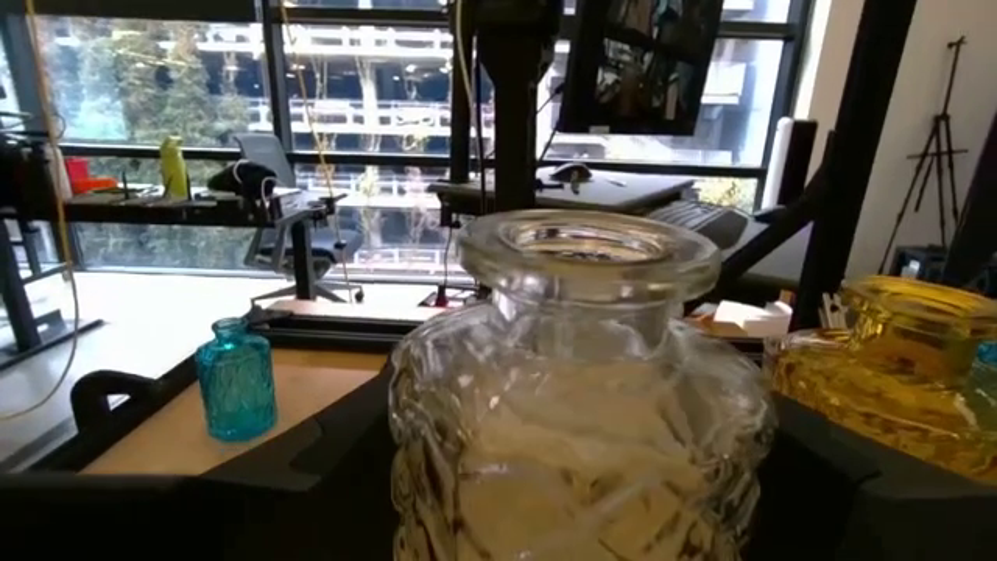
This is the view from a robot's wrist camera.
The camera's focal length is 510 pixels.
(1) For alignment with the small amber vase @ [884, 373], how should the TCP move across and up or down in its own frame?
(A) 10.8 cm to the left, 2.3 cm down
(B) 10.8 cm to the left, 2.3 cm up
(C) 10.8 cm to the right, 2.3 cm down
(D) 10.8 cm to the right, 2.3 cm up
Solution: (C) 10.8 cm to the right, 2.3 cm down
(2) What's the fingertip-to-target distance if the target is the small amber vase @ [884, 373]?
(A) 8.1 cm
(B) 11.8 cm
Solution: (B) 11.8 cm
